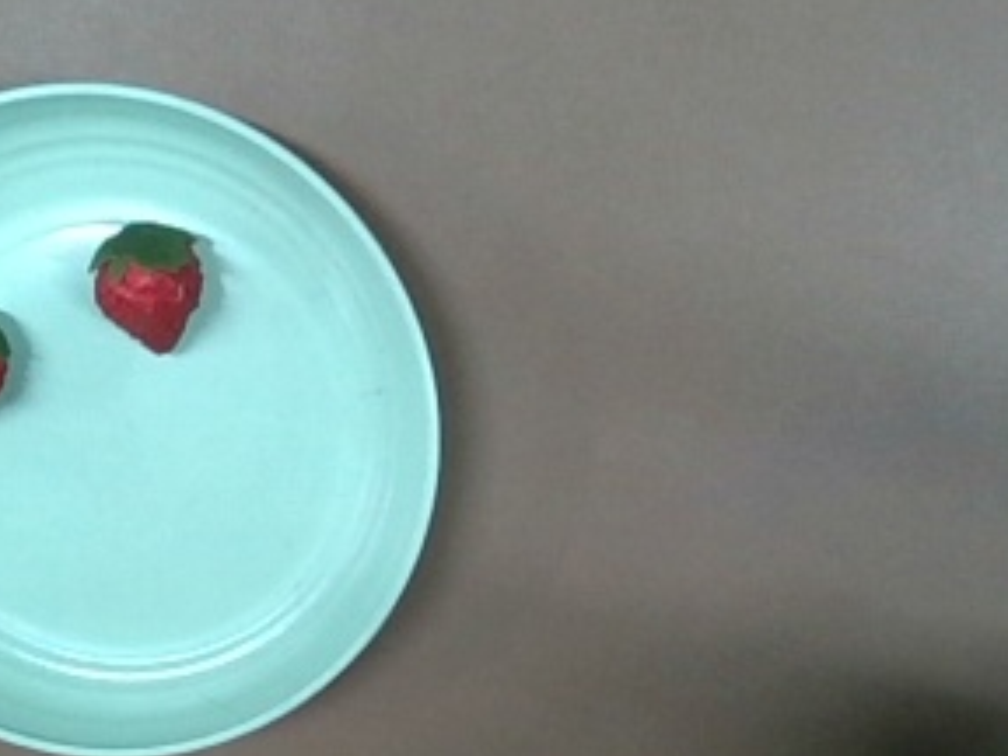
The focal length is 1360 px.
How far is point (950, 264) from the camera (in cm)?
39.3
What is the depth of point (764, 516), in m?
0.41
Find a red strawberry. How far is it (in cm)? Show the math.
Position in the image: (145, 271)
Endpoints: (147, 225), (147, 344)
Size in the image = 344 − 225 = 119 px
Actual size ≈ 3.3 cm
Depth = focal length × actual size / size in the image = 1360 × 3.3 / 119 = 37.7 cm
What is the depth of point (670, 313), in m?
0.40
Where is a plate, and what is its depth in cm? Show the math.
Position in the image: (159, 544)
Endpoints: (99, 85), (99, 754)
Size in the image = 754 − 85 = 669 px
Actual size ≈ 19.8 cm
Depth = focal length × actual size / size in the image = 1360 × 19.8 / 669 = 40.3 cm
